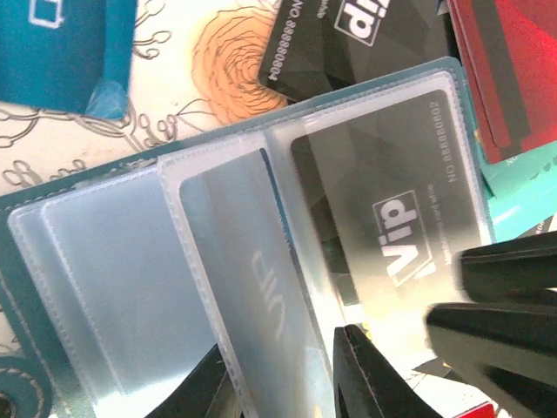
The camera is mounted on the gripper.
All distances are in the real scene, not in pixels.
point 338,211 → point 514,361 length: 6.2 cm
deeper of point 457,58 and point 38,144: point 457,58
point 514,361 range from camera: 7.0 cm
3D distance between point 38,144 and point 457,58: 14.2 cm
